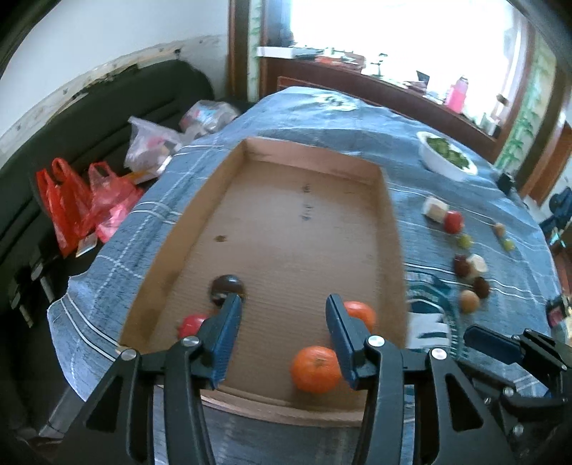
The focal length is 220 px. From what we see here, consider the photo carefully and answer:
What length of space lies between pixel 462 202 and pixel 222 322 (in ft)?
1.410

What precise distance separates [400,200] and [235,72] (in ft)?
4.292

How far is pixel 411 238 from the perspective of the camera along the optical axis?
9.55 inches

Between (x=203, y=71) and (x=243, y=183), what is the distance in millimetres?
1303

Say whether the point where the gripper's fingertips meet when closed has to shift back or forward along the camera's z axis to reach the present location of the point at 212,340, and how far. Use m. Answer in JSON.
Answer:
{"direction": "back", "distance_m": 0.054}

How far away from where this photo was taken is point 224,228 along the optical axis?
0.735 feet

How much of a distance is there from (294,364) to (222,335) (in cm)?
7.6

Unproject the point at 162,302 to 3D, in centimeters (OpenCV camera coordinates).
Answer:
(-10.5, 5.3, 16.5)

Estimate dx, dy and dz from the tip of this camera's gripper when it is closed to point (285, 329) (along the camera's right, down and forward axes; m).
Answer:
(0.002, 0.035, 0.036)

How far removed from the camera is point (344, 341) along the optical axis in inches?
3.07

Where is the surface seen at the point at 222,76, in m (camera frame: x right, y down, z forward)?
(-0.397, -1.075, 1.097)

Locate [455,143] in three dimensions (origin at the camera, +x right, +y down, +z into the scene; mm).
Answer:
(537, -307, 479)

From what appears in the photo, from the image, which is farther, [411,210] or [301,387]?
[411,210]

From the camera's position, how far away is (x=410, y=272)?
212 mm

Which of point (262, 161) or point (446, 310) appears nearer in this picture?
point (446, 310)

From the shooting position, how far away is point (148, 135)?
2.059 ft

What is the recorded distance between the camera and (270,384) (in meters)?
0.139

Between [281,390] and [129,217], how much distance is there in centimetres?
23.8

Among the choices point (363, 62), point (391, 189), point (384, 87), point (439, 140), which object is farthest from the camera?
point (363, 62)

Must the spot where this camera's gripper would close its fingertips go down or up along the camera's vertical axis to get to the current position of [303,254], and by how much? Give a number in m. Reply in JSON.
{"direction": "up", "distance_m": 0.022}

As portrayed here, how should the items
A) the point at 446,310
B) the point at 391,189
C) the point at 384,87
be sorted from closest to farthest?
the point at 446,310, the point at 391,189, the point at 384,87

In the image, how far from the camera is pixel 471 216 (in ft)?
0.936

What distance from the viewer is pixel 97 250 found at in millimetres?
534

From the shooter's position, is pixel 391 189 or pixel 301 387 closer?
pixel 301 387

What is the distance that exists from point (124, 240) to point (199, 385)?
0.623ft

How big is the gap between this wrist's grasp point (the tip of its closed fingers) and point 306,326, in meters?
0.055

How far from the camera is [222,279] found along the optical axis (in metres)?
0.167
